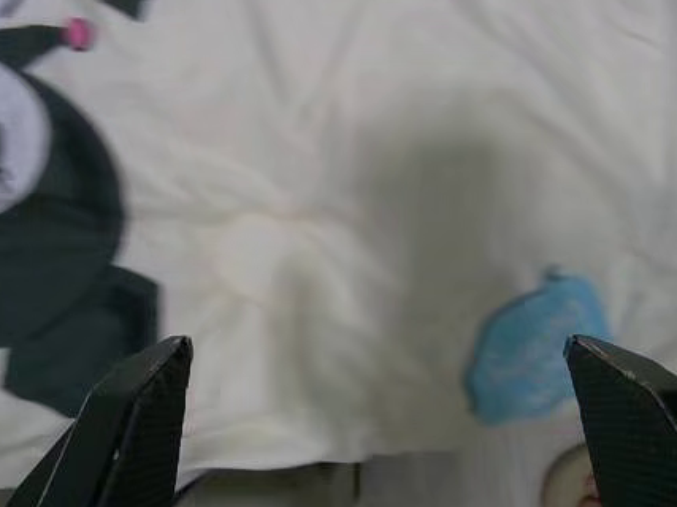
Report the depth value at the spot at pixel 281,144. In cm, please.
About 21.9 centimetres
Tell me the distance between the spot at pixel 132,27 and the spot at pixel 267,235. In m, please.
About 0.084 metres
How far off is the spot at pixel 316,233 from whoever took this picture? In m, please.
About 0.218 metres
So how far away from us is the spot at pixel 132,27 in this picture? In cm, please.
About 21.9 centimetres
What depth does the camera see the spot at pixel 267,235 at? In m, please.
About 0.221 metres
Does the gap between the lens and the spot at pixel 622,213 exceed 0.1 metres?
Yes
